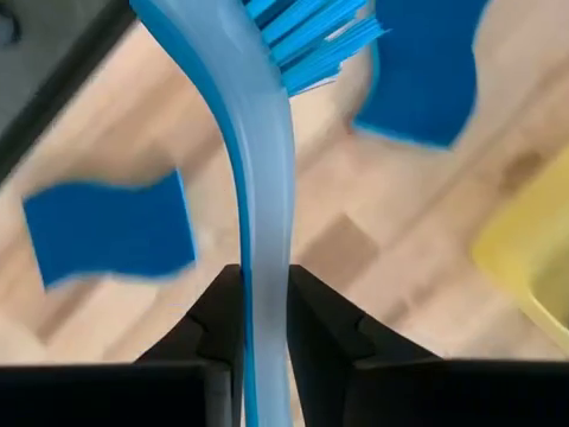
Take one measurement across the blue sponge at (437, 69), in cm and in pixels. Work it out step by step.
Real span: about 6.4 cm
Edges: (374, 58), (475, 76)
Span in the image = sqrt((475 - 374)^2 + (76 - 58)^2) = 103 px
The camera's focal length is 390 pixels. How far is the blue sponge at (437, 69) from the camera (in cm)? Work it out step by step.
Depth = focal length * real span / span in the image = 390 * 6.4 / 103 = 24.2 cm
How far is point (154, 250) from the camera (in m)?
0.26
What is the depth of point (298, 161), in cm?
25.6
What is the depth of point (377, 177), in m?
0.26
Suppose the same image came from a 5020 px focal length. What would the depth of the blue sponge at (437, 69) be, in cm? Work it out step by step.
Depth = focal length * real span / span in the image = 5020 * 6.4 / 103 = 311.9 cm
